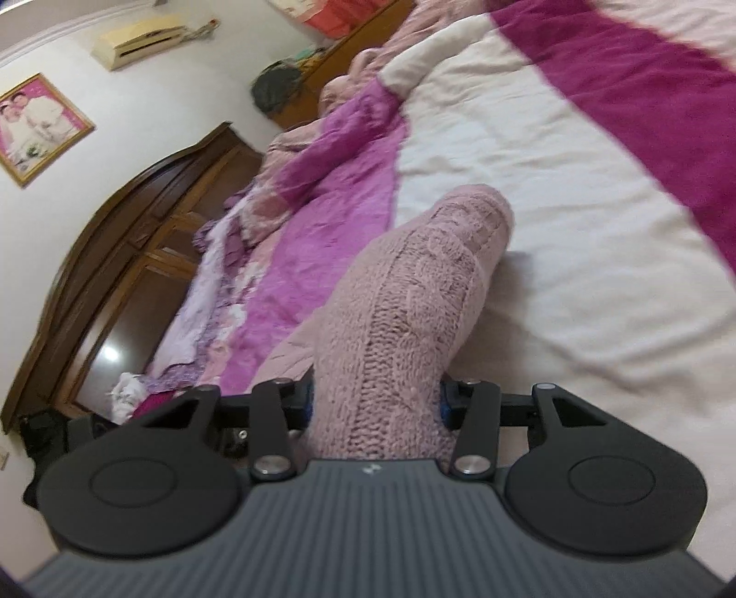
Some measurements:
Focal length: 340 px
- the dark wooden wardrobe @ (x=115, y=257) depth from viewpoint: 45.4 in
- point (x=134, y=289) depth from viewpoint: 44.2 in
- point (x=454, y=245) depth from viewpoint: 5.8 in
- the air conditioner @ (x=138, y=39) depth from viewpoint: 54.8 in
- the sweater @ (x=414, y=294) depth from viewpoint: 4.8 in
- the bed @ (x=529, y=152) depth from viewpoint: 12.4 in
